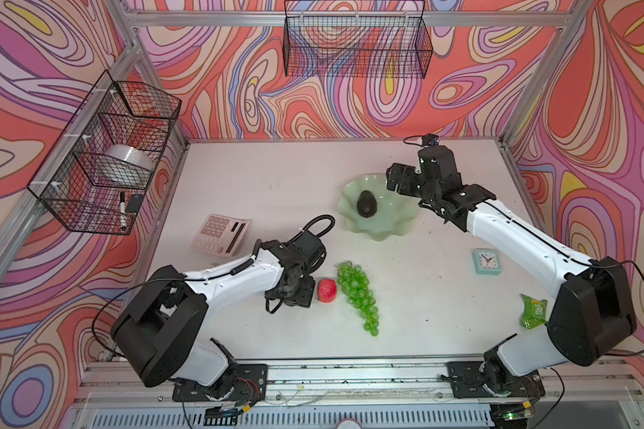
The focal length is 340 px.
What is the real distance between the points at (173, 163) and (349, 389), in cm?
92.3
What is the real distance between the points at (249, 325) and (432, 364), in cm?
44.2
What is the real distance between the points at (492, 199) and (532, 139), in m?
0.693
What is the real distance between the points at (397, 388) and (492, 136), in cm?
95.0
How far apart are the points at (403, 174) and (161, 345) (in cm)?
55.3
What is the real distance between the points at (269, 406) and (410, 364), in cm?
32.6
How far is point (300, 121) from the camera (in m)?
1.216
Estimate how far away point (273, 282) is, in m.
0.599
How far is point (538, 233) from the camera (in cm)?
52.0
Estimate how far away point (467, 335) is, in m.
0.826
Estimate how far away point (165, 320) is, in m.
0.469
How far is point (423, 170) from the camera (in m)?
0.680
